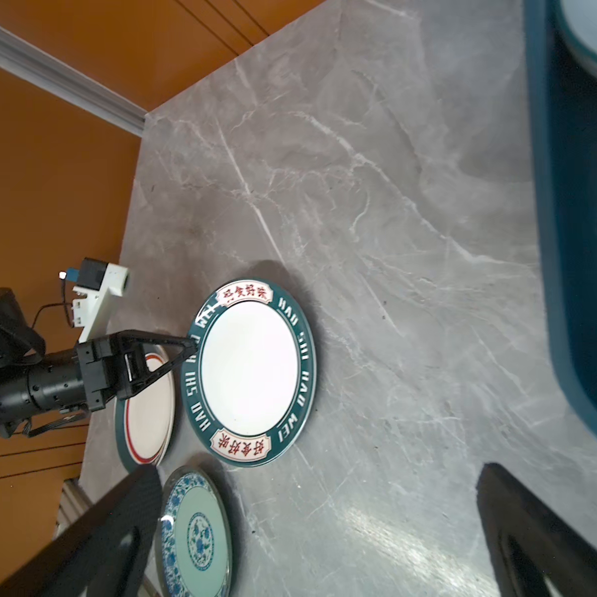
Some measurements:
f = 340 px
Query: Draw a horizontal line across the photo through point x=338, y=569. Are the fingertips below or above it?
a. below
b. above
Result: b
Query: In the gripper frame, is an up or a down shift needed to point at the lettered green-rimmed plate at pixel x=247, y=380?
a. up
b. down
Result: b
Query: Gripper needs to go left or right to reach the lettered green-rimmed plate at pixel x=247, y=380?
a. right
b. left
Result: b
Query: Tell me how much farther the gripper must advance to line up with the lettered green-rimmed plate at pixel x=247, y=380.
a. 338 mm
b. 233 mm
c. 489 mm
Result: b
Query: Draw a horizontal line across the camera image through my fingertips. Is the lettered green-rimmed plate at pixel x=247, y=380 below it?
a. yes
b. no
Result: b
